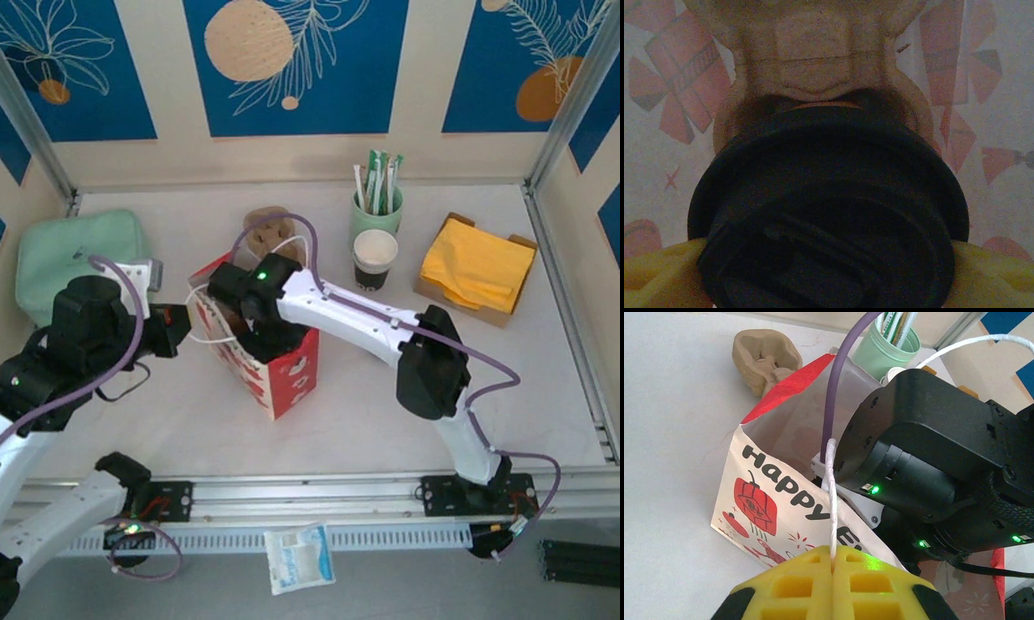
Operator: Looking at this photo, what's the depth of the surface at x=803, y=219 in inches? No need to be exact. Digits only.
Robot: 3
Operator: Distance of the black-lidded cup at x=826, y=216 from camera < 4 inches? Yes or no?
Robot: Yes.
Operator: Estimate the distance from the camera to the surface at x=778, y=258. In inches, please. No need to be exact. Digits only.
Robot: 3
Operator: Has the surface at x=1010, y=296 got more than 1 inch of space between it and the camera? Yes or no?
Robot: Yes.
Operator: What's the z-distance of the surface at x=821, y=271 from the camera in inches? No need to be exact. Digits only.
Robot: 3
